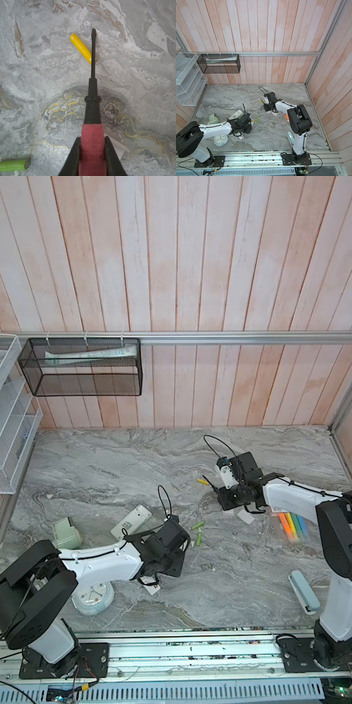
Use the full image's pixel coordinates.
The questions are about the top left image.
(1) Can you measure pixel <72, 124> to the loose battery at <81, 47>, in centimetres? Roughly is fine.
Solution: It's about 9 cm.
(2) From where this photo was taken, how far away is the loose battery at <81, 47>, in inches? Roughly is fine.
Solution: Approximately 5 in.
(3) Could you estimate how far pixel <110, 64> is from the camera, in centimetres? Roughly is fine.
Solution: The camera is 12 cm from pixel <110, 64>.
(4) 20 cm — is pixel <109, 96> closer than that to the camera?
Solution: Yep
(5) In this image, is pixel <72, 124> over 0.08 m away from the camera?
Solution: Yep
